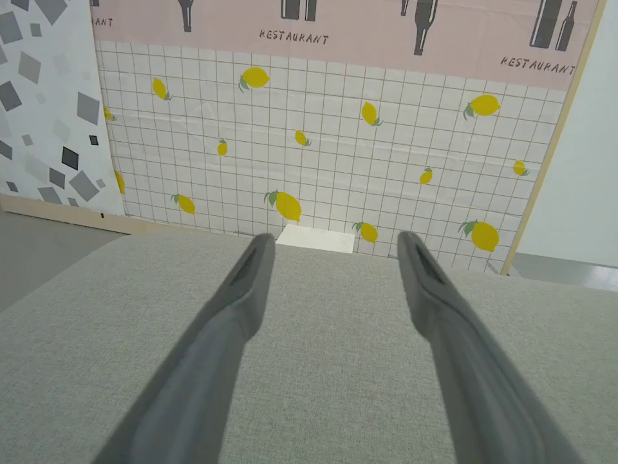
camera range to the surface at [77, 199] = 1.097 m
distant one of the surface at [505, 28], the surface at [563, 396] = the surface at [505, 28]
depth reading for the surface at [4, 290] = 0.849 m
depth to the surface at [534, 97] = 0.710 m
